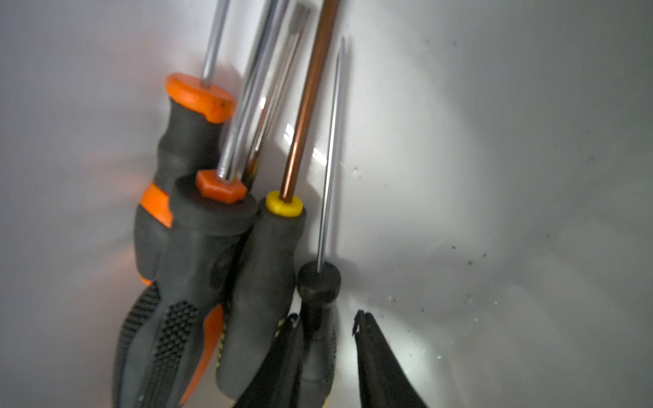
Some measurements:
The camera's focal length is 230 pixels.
Q: Is the yellow-collared screwdriver located at (269,265) leftward or rightward of the gripper? Answer in JSON.
A: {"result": "left"}
Q: Relative to the claw's center line in the wrist camera, how far up or down is the slim black screwdriver located at (317,283)? (Unit: cm) Answer in JSON. Count up as positive.
A: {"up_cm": 1.9}
Q: What is the up/down distance the TCP must travel in the tool frame to align with the yellow-collared screwdriver located at (269,265)? (Unit: cm) Answer in JSON. Count up as positive.
A: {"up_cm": 3.1}
Q: How far off is the slim black screwdriver located at (317,283) from whoever took this picture? (Unit: cm) Answer in JSON.
A: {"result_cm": 9.2}
